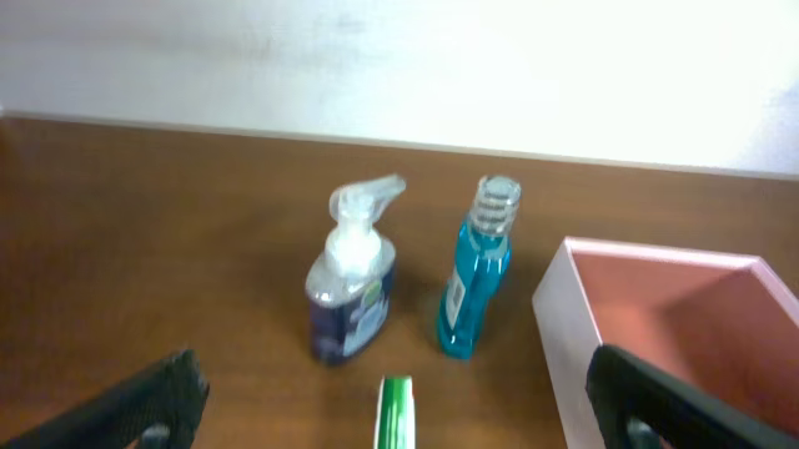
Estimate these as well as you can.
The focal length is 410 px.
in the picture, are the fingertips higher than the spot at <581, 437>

yes

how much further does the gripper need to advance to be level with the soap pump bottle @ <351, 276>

approx. 17.5 cm

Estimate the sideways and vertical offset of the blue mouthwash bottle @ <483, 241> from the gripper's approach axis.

right 5.8 cm, then down 6.6 cm

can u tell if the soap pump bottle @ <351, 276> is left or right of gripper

left

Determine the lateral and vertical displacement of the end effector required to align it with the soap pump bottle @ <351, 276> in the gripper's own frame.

left 3.7 cm, then down 8.9 cm

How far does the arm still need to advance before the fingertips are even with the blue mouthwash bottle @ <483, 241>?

approx. 18.6 cm

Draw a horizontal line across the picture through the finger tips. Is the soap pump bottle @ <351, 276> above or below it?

above

